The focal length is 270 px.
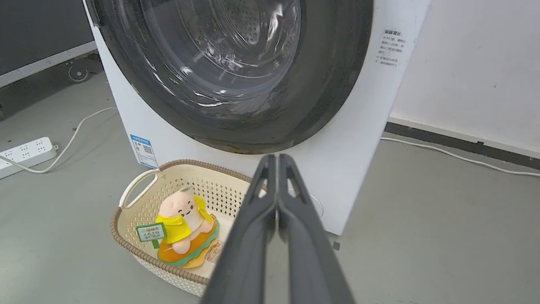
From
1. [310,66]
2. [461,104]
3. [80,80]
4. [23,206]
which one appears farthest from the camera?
[80,80]

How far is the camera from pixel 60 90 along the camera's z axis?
117.5cm

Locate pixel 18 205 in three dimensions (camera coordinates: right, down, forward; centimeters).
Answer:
(-68.4, 14.6, 69.9)

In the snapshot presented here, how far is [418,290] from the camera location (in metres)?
0.58

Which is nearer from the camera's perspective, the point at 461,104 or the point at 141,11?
the point at 141,11

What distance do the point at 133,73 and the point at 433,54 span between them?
0.83 m

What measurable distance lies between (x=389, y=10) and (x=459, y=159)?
0.81m

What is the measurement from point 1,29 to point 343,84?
1169 millimetres

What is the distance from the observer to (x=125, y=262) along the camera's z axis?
59.5cm

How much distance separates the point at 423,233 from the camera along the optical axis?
690 millimetres

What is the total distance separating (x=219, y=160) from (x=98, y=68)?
3.733 feet

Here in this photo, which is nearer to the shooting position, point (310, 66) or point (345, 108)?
point (310, 66)

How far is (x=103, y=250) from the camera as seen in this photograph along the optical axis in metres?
0.61

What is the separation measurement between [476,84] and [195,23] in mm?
839

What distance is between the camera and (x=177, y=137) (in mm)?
644

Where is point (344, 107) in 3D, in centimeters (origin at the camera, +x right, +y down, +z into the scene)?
(12.0, -7.3, 43.0)

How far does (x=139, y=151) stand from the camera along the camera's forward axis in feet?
2.44

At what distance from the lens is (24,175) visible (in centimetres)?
78.3

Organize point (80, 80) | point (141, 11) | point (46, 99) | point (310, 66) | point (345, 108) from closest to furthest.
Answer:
point (310, 66), point (345, 108), point (141, 11), point (46, 99), point (80, 80)

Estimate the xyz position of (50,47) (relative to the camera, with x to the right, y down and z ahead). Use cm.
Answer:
(-87.4, -41.7, 102.1)

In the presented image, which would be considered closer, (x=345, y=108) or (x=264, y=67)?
(x=345, y=108)

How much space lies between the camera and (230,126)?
49.8 centimetres

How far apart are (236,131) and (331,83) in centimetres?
20.7
